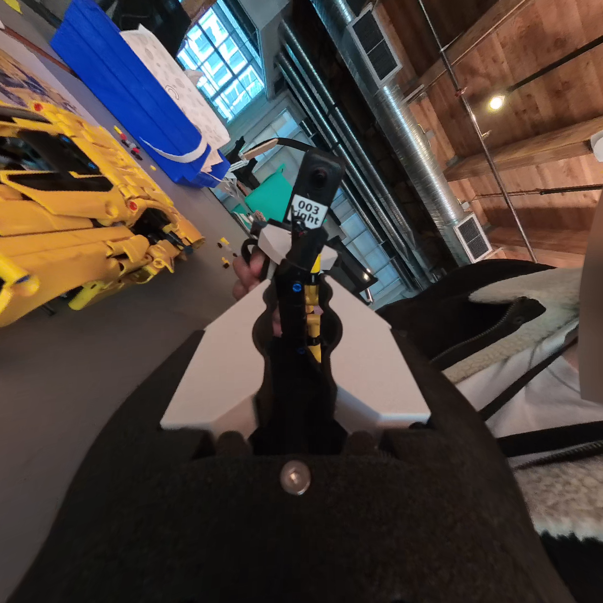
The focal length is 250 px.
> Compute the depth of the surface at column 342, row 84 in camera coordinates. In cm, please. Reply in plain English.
Along the camera's viewing axis, the surface at column 342, row 84 is 459.7cm out.
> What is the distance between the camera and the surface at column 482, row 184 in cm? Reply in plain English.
The depth at the surface at column 482, row 184 is 365.1cm.
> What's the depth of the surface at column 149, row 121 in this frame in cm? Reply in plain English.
The estimated depth of the surface at column 149, row 121 from the camera is 45.8cm.
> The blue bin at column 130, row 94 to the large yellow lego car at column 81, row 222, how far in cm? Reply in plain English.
A string stretched from the blue bin at column 130, row 94 to the large yellow lego car at column 81, row 222 would measure 48.6cm.
